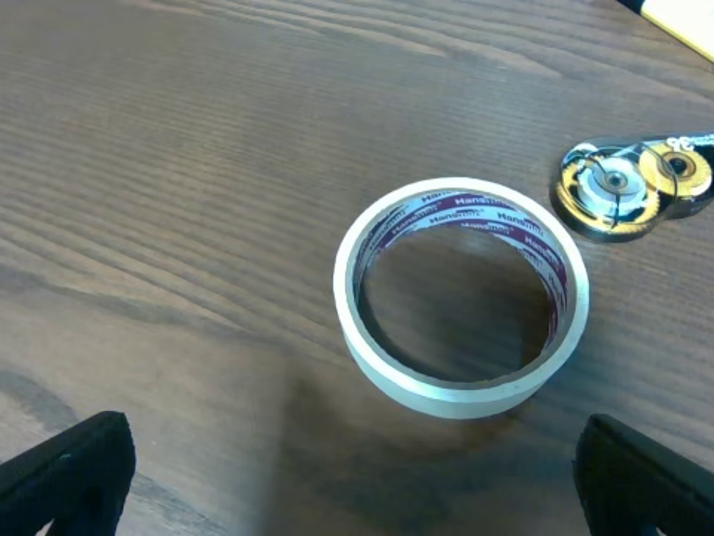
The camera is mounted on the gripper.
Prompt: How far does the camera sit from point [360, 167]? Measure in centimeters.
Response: 23.3 cm

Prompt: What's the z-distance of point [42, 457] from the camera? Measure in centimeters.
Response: 7.1 cm

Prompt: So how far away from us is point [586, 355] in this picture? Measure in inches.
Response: 7.1 in

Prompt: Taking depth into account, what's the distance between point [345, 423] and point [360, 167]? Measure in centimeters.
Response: 11.9 cm

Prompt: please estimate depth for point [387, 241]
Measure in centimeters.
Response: 20.7 cm

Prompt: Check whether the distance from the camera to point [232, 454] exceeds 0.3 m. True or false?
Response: false

